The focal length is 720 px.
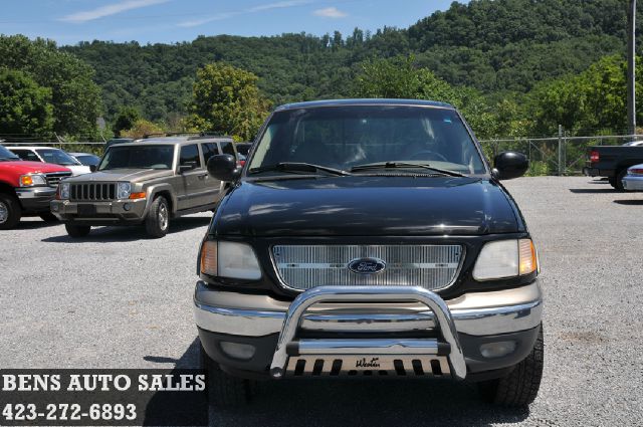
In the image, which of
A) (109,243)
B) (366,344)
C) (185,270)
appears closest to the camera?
(366,344)

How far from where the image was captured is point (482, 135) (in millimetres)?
50562

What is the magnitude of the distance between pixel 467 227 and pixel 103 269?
6.74m

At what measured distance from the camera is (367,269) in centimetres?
346

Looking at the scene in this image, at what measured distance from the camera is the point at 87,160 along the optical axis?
2484 centimetres

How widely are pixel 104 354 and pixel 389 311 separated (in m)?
2.81

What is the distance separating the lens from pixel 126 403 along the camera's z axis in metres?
4.32

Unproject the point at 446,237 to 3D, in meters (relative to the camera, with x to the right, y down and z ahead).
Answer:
(0.60, 0.12, 3.47)

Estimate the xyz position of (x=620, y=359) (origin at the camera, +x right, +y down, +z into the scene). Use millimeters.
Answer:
(2071, 1009, 4984)

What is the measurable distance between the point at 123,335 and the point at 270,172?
212cm

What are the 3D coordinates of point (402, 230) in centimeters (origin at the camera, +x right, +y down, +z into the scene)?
(39, 8, 349)

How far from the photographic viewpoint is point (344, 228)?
351 cm

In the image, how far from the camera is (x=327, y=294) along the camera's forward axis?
128 inches

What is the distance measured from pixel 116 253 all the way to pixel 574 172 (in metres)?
26.3

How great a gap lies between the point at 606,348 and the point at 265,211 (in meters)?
2.99

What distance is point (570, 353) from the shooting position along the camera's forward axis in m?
5.16

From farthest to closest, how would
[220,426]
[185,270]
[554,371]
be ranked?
1. [185,270]
2. [554,371]
3. [220,426]

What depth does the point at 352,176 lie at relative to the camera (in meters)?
4.45

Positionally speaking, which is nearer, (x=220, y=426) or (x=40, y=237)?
(x=220, y=426)

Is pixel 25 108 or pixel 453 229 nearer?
pixel 453 229

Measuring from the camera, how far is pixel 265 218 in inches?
144

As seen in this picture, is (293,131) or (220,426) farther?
(293,131)

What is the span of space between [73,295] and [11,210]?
7805mm
